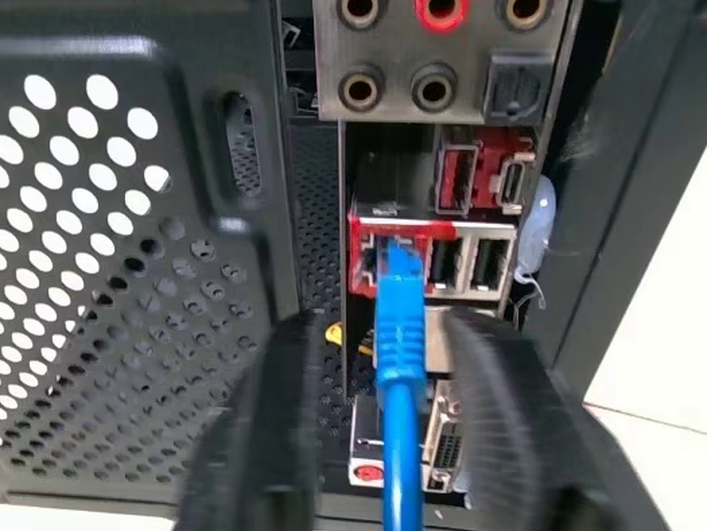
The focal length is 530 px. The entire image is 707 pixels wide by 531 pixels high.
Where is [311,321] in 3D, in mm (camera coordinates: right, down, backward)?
(-8, 10, -96)

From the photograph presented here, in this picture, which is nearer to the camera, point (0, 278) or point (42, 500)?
point (0, 278)

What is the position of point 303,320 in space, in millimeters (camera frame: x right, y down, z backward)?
(-9, 10, -96)

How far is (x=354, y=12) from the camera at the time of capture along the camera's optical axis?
8.7 cm

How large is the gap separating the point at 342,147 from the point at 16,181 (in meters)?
0.067

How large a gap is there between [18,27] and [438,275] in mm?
93

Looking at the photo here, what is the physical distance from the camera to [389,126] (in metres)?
0.113

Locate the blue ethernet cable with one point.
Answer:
(399, 399)

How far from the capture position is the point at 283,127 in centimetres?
9.9

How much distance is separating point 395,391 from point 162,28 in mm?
70

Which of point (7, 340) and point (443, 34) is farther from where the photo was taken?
point (7, 340)

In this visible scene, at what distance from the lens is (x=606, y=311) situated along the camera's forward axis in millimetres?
124

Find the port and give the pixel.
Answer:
[371, 267]

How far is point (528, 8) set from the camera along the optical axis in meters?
0.087

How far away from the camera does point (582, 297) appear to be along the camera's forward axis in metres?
0.121

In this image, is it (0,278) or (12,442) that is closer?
(0,278)

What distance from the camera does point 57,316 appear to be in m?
0.128

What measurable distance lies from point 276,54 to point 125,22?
0.025 metres

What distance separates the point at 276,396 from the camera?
0.234 ft
